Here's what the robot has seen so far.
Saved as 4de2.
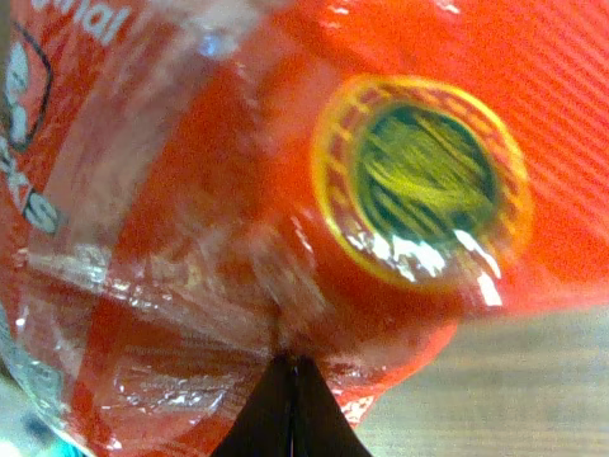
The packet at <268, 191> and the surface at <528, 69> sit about 0.05 metres from each other.
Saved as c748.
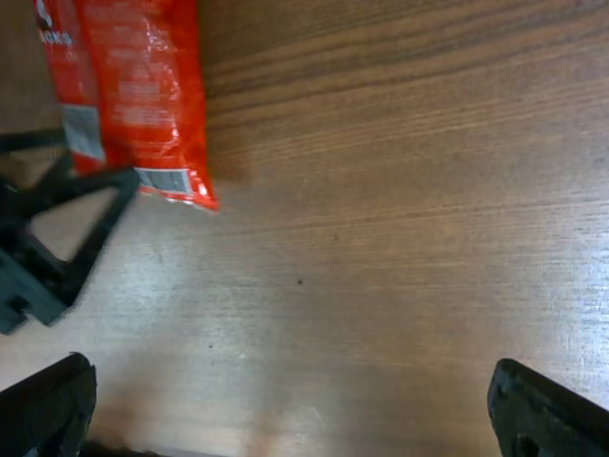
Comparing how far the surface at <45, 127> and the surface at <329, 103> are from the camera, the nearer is the surface at <329, 103>.
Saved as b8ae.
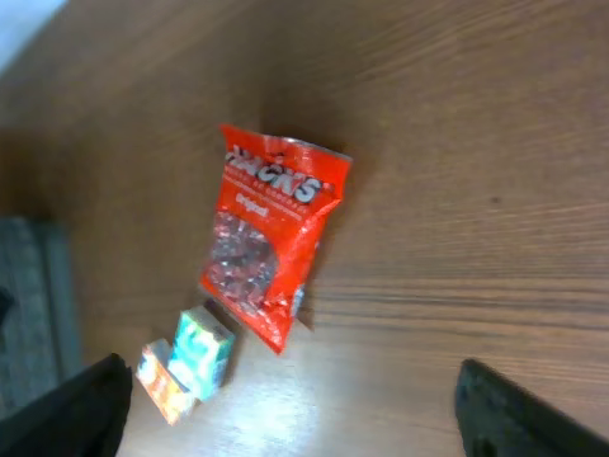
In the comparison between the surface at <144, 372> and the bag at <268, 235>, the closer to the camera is the bag at <268, 235>.
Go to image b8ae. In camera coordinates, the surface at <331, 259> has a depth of 0.32 metres.
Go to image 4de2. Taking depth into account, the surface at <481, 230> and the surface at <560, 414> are 0.05 metres apart.
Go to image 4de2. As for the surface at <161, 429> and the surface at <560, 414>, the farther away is the surface at <161, 429>.
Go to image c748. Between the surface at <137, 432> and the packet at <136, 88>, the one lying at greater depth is the surface at <137, 432>.
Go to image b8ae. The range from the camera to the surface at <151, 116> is 0.44 metres.
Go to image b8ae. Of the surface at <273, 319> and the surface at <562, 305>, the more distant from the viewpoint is the surface at <273, 319>.
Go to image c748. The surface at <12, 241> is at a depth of 0.18 metres.
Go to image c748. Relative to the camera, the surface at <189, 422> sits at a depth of 0.39 metres.
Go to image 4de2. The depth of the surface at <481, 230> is 0.08 metres.
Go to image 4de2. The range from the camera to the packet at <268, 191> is 0.09 metres.
